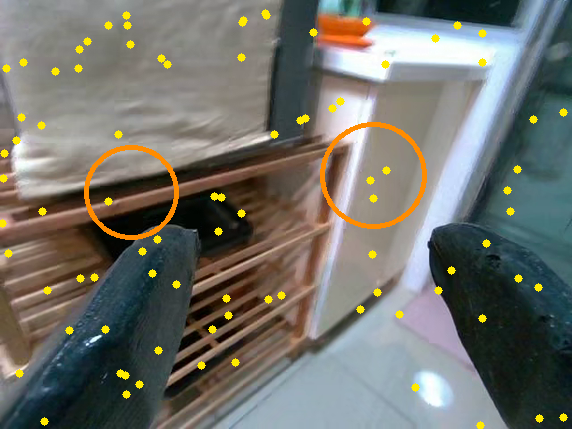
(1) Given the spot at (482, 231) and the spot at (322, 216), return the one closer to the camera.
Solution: the spot at (482, 231)
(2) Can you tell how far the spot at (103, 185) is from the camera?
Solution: 0.39 m
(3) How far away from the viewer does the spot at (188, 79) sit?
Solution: 0.42 m
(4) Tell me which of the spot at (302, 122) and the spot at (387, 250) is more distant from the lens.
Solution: the spot at (387, 250)
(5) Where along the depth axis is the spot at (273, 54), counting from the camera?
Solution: 0.50 m
